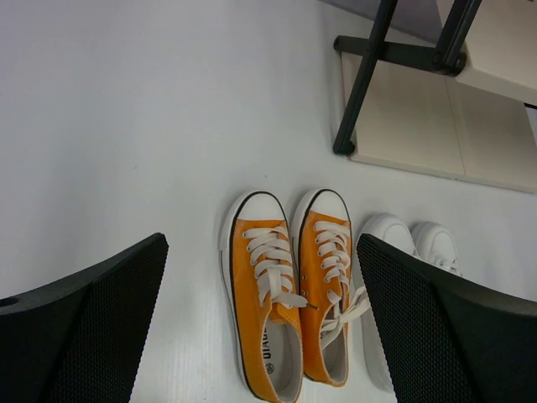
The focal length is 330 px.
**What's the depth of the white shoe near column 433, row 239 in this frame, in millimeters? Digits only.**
495

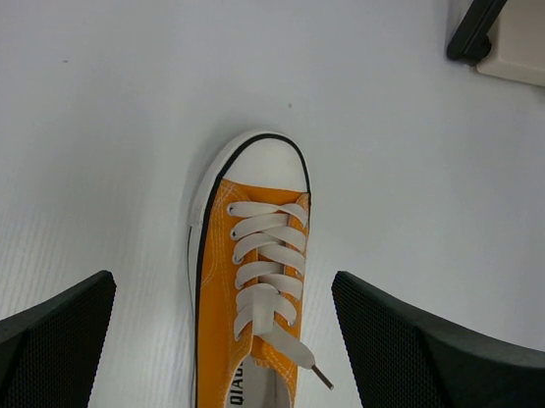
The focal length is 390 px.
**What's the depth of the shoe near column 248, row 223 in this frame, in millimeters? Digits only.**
259

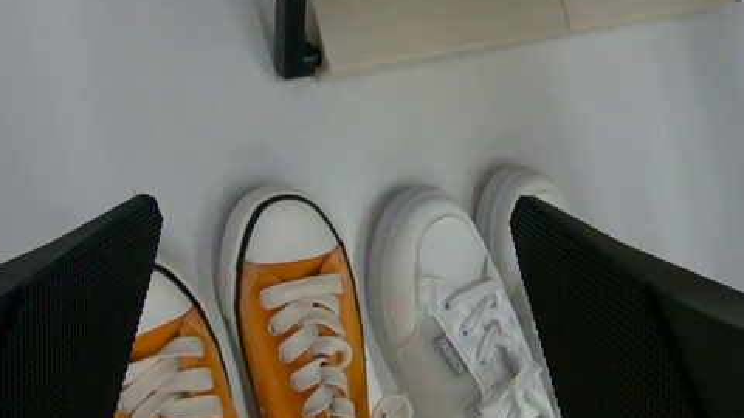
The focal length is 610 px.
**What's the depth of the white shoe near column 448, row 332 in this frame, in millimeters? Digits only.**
395

